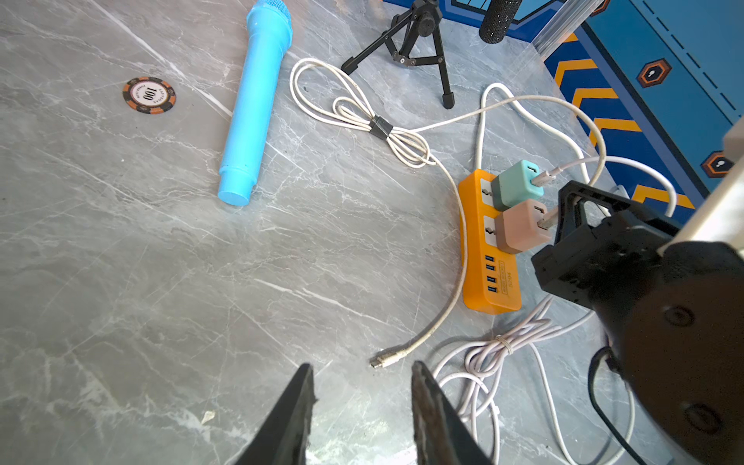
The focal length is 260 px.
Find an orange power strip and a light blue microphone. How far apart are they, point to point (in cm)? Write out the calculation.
Orange power strip: at (492, 294), depth: about 26.4 cm
Light blue microphone: at (269, 21), depth: about 27.6 cm
Difference in the image plane: about 35.3 cm
Depth difference = 27.6 - 26.4 = 1.2 cm
Straight-line distance = sqrt(difference in the image plane^2 + depth difference^2) = sqrt(35.3^2 + 1.2^2) = 35.3 cm
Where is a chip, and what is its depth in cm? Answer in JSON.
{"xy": [148, 92], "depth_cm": 24.3}
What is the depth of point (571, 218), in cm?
22.5
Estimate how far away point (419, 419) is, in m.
0.085
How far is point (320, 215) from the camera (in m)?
0.262
